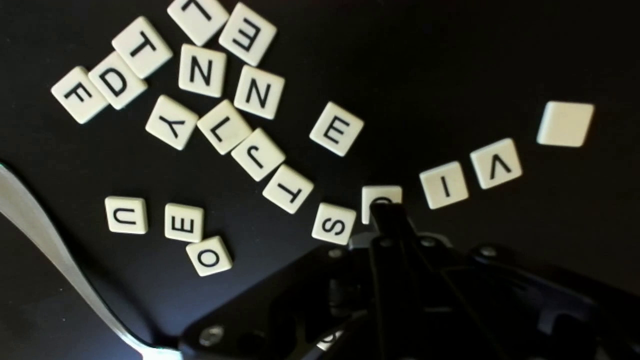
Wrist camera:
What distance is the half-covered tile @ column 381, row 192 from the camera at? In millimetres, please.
177 millimetres or so.

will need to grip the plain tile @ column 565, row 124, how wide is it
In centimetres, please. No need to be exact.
Somewhere near 2 centimetres.

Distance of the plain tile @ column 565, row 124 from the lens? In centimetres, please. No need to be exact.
Looks like 16 centimetres.

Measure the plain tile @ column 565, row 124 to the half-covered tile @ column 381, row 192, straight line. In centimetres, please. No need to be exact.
Roughly 9 centimetres.

